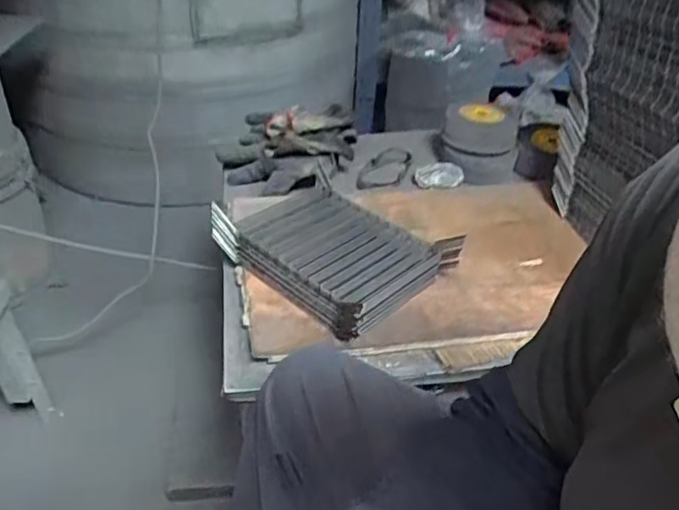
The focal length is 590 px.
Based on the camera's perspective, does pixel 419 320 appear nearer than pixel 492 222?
Yes

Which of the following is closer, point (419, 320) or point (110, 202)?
point (419, 320)

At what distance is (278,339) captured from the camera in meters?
0.756

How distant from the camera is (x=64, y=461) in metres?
1.193

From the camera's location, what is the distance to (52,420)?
1189 mm

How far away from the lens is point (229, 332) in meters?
0.774

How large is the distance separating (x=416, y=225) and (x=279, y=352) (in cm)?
37.6

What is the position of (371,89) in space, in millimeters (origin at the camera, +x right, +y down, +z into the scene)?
(122, -636, 2256)

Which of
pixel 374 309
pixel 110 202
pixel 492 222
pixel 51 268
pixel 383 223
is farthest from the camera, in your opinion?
pixel 110 202

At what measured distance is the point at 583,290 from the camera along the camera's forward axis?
1.243 ft

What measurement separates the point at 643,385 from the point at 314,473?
0.355m

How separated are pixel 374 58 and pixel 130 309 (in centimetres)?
155.0

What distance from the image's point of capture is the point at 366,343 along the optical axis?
759 millimetres

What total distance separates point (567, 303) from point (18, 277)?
139.7 centimetres

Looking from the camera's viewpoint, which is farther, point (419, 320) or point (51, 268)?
point (51, 268)

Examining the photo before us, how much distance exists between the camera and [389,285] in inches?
31.33

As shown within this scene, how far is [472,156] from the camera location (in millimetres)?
1164

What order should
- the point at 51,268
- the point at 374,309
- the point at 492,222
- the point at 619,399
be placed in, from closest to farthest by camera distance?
the point at 619,399, the point at 374,309, the point at 492,222, the point at 51,268

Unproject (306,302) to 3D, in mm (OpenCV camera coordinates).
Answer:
(-45, 64, 789)

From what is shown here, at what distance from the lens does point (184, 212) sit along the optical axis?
189.5cm

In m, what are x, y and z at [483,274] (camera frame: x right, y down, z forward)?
(0.219, 0.029, 0.897)

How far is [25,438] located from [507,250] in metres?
0.994

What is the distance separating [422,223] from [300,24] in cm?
145.7
